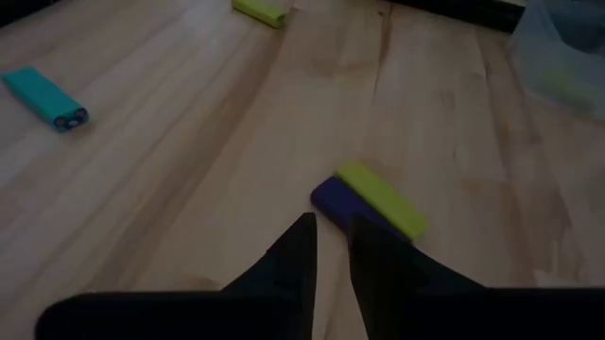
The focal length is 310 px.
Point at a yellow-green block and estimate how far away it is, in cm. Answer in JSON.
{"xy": [381, 196], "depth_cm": 22.7}
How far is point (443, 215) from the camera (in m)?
0.24
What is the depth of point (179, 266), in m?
0.19
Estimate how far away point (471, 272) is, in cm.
21.4
